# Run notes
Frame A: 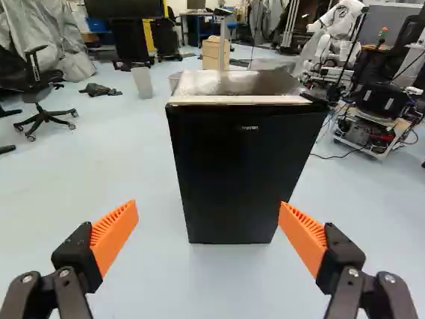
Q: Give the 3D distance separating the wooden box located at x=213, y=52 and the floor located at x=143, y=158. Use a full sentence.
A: The wooden box located at x=213, y=52 and the floor located at x=143, y=158 are 2.82 m apart.
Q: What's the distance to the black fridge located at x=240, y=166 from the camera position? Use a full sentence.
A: From the look of it, the black fridge located at x=240, y=166 is 0.62 m from the camera.
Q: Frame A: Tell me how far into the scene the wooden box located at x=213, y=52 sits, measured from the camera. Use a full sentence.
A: Seen from the camera, the wooden box located at x=213, y=52 lies at a depth of 3.42 m.
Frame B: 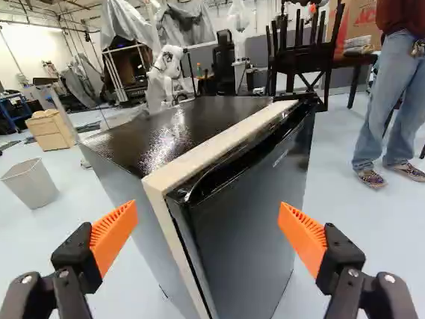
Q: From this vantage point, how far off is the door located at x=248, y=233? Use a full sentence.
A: The z-distance from the camera to the door located at x=248, y=233 is 0.33 m.
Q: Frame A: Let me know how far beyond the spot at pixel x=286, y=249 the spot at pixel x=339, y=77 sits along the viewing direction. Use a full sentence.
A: Relative to the spot at pixel x=286, y=249, the spot at pixel x=339, y=77 is further back by 1.09 m.
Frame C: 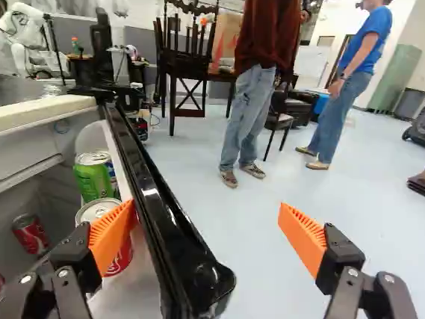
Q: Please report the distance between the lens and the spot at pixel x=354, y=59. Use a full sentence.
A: The camera sees the spot at pixel x=354, y=59 at a depth of 1.52 m.
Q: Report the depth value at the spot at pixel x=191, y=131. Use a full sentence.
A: In camera coordinates, the spot at pixel x=191, y=131 has a depth of 2.45 m.
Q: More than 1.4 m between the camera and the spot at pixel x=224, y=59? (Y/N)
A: Y.
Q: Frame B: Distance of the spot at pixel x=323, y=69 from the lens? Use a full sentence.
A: Relative to the camera, the spot at pixel x=323, y=69 sits at a depth of 1.78 m.
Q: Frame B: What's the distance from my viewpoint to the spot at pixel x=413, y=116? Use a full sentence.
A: The distance between the lens and the spot at pixel x=413, y=116 is 1.15 m.
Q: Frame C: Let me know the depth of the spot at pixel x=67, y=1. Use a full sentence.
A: The camera is separated from the spot at pixel x=67, y=1 by 2.93 m.
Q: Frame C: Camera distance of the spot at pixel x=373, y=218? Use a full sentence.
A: Relative to the camera, the spot at pixel x=373, y=218 sits at a depth of 1.37 m.
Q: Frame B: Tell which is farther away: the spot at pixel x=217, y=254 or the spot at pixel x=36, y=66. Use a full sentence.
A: Seen from the camera, of the spot at pixel x=217, y=254 and the spot at pixel x=36, y=66 the further one is the spot at pixel x=36, y=66.
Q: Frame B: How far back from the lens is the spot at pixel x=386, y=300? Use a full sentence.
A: Seen from the camera, the spot at pixel x=386, y=300 lies at a depth of 0.08 m.
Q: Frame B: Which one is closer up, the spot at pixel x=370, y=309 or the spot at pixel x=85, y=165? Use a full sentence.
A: In the depth comparison of the spot at pixel x=370, y=309 and the spot at pixel x=85, y=165, the closer one is the spot at pixel x=370, y=309.
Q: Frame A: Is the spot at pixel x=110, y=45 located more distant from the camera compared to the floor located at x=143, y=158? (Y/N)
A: Y.
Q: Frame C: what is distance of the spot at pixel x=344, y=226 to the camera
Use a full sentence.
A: The depth of the spot at pixel x=344, y=226 is 1.26 m.
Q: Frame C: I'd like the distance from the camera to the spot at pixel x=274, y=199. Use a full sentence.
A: From where the picture was taken, the spot at pixel x=274, y=199 is about 1.41 m away.
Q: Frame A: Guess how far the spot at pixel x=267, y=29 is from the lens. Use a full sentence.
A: From the look of it, the spot at pixel x=267, y=29 is 7.11 m from the camera.
